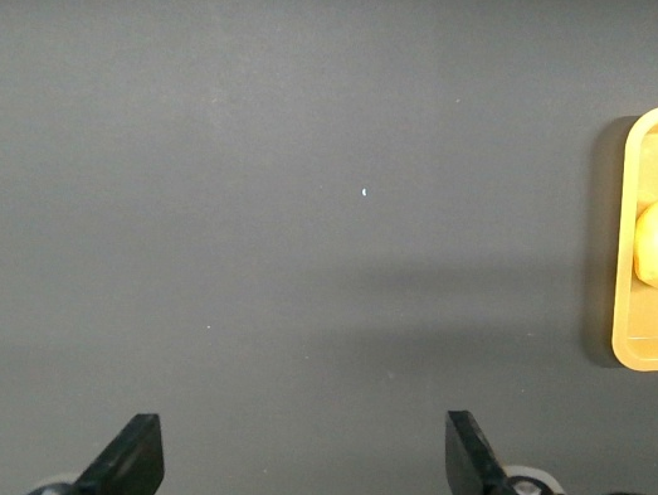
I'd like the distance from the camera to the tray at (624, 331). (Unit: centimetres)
48.6

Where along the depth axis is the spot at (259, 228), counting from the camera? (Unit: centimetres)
50.0

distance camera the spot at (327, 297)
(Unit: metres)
0.512

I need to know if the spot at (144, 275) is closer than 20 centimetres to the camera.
no

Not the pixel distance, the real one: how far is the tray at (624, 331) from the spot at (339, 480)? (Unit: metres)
0.348

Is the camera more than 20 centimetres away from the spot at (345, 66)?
yes

